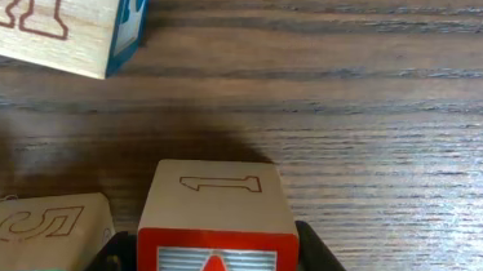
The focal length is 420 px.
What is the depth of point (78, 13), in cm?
6.7
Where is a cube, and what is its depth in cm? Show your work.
Pixel: (218, 232)
Edges: (138, 248), (297, 248)
Size in pixels = 297 - 138 = 159 px
Actual size ~ 2.8 cm
Distance from the camera = focal length * actual size / size in pixels = 420 * 2.8 / 159 = 7.4 cm
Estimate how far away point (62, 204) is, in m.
0.107
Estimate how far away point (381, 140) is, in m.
0.102
